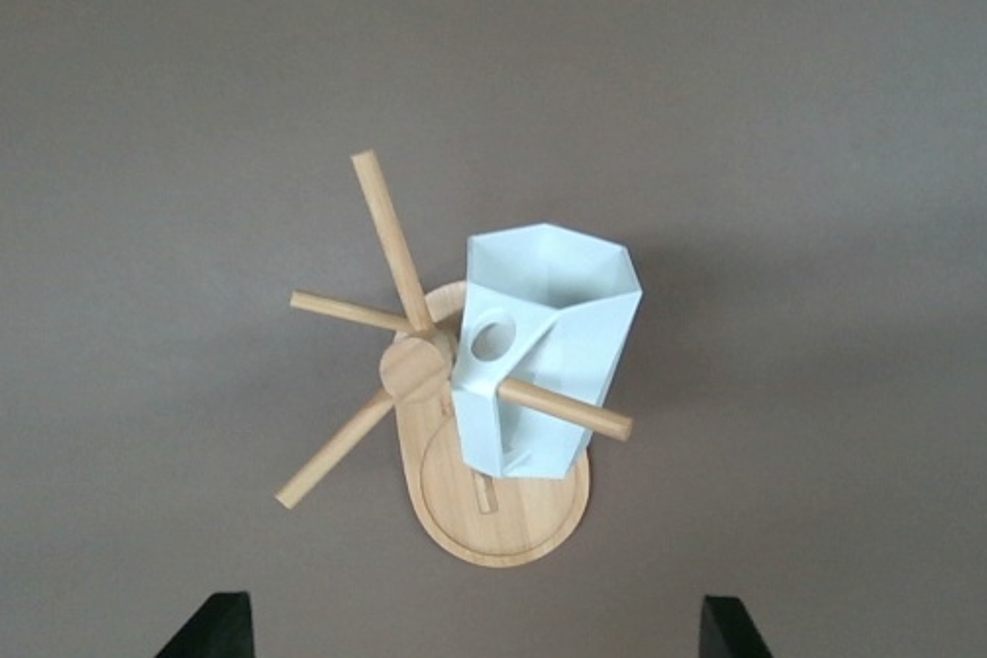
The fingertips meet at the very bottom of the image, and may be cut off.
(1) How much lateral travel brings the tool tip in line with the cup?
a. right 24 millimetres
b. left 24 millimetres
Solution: a.
